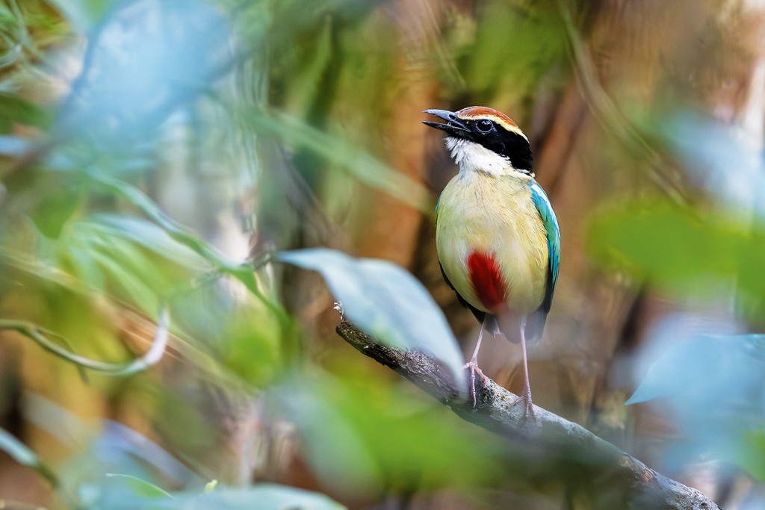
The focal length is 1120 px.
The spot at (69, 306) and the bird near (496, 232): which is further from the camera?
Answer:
The spot at (69, 306).
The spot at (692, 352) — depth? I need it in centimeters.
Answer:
37.2 centimeters.
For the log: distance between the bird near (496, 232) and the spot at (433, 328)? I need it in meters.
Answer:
0.226 meters.
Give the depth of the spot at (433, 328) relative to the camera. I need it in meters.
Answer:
0.354 meters.
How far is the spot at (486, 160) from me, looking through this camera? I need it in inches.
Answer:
23.7 inches.
